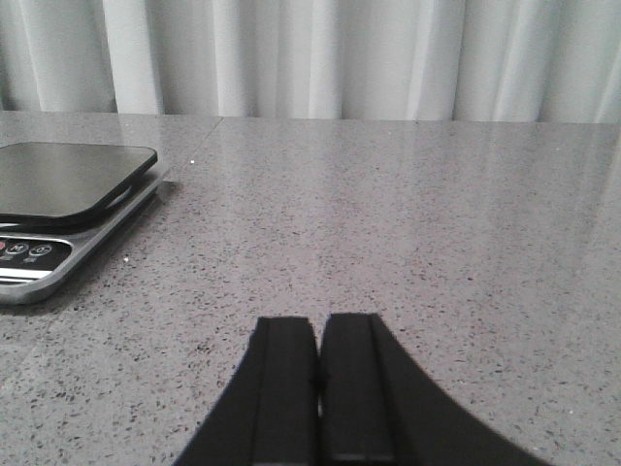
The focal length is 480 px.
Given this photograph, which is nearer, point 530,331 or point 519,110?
point 530,331

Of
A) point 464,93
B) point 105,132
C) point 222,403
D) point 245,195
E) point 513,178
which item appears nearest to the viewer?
point 222,403

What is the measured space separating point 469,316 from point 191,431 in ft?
0.528

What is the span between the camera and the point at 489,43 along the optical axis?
673 millimetres

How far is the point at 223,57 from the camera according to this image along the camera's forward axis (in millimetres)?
660

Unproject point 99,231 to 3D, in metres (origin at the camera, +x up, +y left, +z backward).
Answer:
(-0.006, 0.135, -0.311)

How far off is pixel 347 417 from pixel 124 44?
693mm

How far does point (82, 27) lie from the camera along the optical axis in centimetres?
67.5

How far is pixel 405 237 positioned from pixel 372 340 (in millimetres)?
267

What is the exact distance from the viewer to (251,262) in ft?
1.057

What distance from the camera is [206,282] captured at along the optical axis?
298 mm

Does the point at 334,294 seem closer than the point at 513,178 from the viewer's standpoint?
Yes

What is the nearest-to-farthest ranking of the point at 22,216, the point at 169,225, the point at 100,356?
the point at 100,356, the point at 22,216, the point at 169,225

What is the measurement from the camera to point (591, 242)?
35.6 cm

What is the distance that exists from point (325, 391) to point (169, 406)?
150 mm

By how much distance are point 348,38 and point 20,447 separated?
61.7cm

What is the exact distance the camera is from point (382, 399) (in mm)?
82

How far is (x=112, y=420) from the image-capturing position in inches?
8.03

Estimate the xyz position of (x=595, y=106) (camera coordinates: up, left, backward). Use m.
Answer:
(0.164, -0.408, -0.683)

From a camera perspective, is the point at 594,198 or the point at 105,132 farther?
the point at 105,132

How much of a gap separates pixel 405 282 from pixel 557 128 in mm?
476

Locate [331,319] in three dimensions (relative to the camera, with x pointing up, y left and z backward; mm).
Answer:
(-22, -5, -105)

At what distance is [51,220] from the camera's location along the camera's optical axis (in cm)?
29.9
